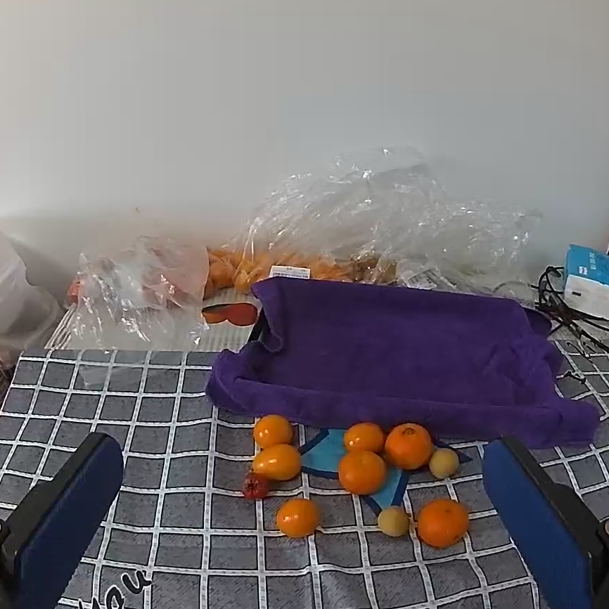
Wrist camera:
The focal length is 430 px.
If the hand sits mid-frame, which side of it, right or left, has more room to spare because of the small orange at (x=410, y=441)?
left
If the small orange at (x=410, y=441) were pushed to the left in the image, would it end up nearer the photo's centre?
yes
